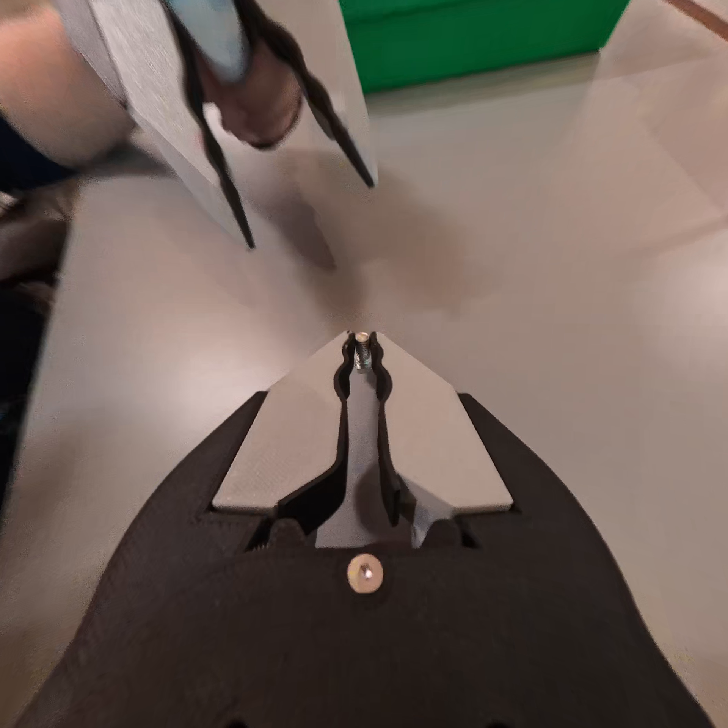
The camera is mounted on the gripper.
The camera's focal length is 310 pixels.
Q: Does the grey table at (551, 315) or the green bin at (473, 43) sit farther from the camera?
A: green bin
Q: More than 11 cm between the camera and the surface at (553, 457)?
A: Yes.
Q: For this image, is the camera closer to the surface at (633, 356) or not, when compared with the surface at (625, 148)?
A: Yes.
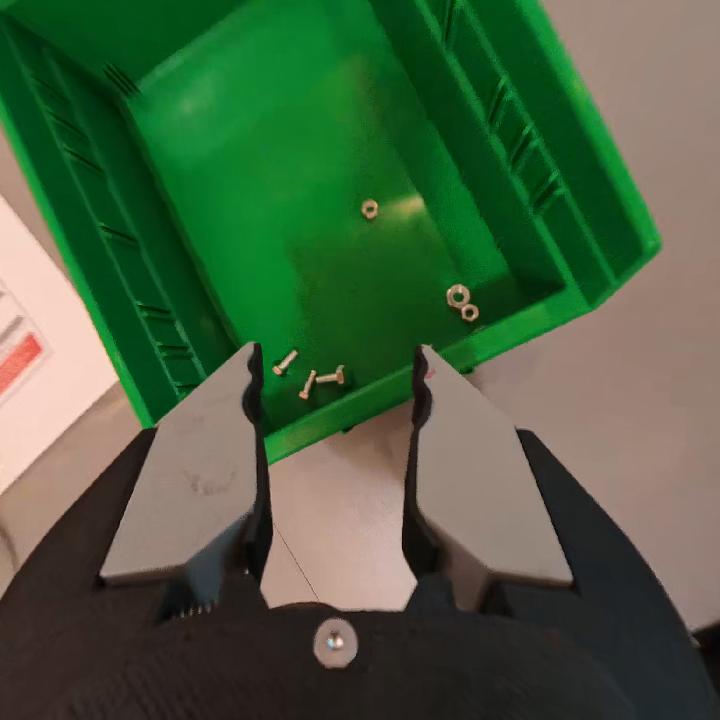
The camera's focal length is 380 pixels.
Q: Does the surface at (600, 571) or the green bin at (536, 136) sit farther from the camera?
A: green bin at (536, 136)
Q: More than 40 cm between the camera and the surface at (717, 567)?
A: No.
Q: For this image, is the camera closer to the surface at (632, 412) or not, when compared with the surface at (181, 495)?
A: No.
